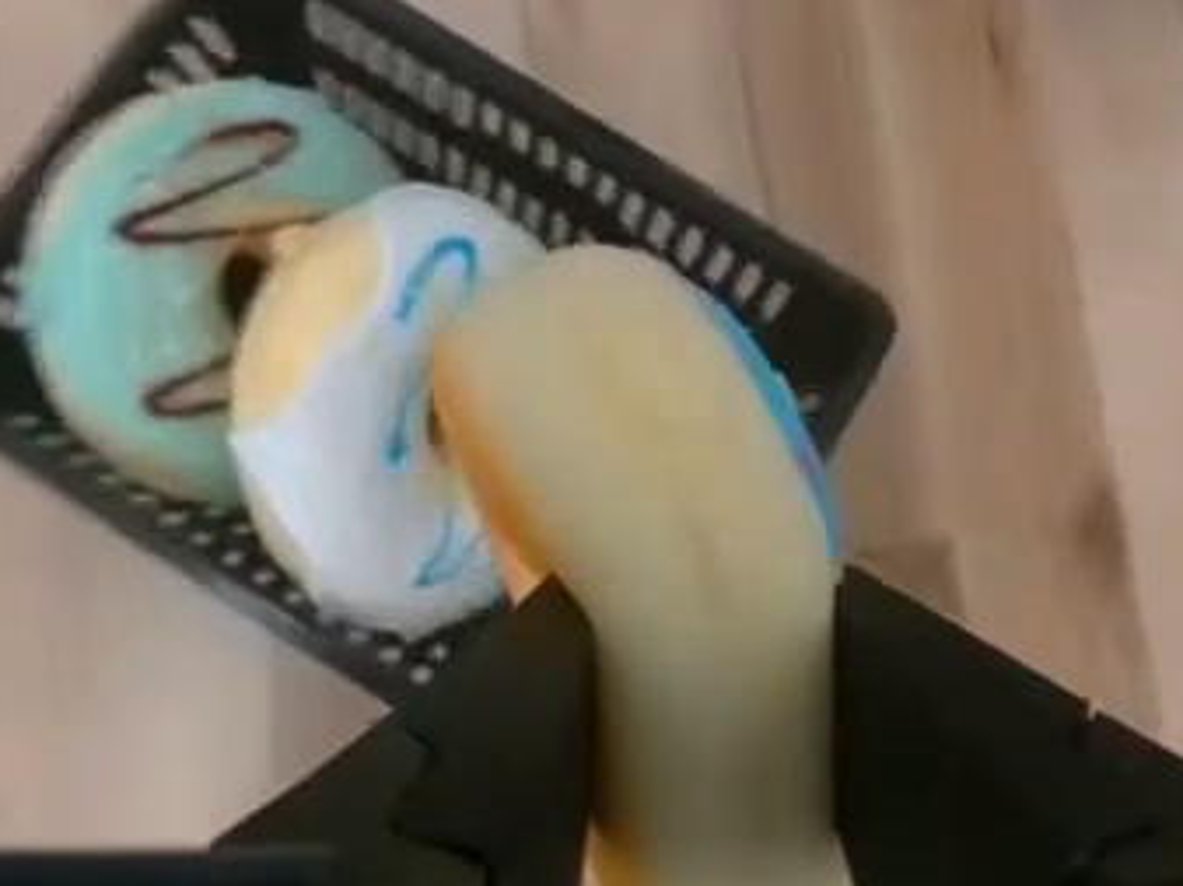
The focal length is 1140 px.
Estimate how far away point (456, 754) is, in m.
0.068
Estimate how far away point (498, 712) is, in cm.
7.4
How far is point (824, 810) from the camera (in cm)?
9.6
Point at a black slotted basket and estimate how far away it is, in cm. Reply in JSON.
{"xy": [264, 12], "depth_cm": 22.5}
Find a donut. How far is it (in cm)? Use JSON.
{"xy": [218, 162], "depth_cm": 21.0}
